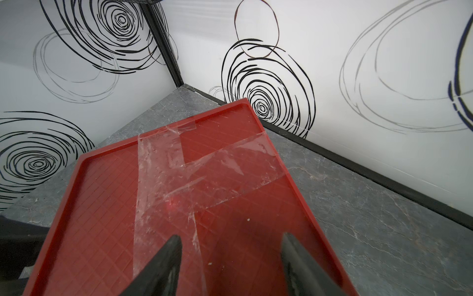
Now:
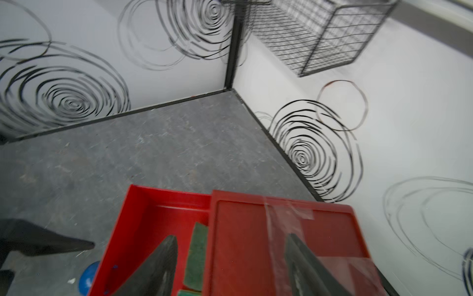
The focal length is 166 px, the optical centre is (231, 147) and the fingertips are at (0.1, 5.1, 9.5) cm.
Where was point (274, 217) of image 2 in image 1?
[148, 147]
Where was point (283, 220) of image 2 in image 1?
[158, 145]
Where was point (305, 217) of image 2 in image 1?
[185, 131]
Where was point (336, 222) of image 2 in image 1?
[226, 120]
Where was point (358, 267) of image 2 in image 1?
[247, 145]
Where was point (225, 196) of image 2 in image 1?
[93, 152]
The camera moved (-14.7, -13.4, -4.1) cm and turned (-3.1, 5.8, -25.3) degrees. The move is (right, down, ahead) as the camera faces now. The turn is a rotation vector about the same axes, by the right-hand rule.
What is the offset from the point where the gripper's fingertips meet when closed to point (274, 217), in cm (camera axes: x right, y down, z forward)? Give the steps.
In image 1: (148, 147)
Lens distortion: small
Without the rotation = (148, 147) rotated by (3.1, -5.8, 25.3) degrees = (136, 96)
Shift in x = 136 - 274 = -138 px
Pixels from centre = 136 - 231 = -95 px
Depth = (focal length * move right - pixels from centre * move ahead) / shift = (166 * (-14.7) - (-95) * (-4.1)) / (-138) = (-2440.2 - 389.5) / (-138) = -2829.7 / (-138) = 20.5 cm
Right of the camera ~ 5.3 cm
Down from the camera ~ 8.1 cm
From the fingertips = (right, down, depth) - fingertips = (5.3, 8.1, 20.5) - (0.1, 5.1, 9.5) = (5.2, 3.0, 11.0) cm
Between the fingers? no
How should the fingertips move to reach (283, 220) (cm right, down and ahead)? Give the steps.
In image 1: (158, 145)
Lens distortion: small
Without the rotation = (158, 145) rotated by (3.1, -5.8, 25.3) degrees = (147, 99)
Shift in x = 147 - 283 = -136 px
Pixels from centre = 147 - 231 = -84 px
Depth = (focal length * move right - pixels from centre * move ahead) / shift = (166 * (-14.7) - (-84) * (-4.1)) / (-136) = (-2440.2 - 344.4) / (-136) = -2784.6 / (-136) = 20.5 cm
Right of the camera ~ 6.4 cm
Down from the camera ~ 8.4 cm
From the fingertips = (right, down, depth) - fingertips = (6.4, 8.4, 20.5) - (0.1, 5.1, 9.5) = (6.3, 3.3, 11.0) cm
Between the fingers? no
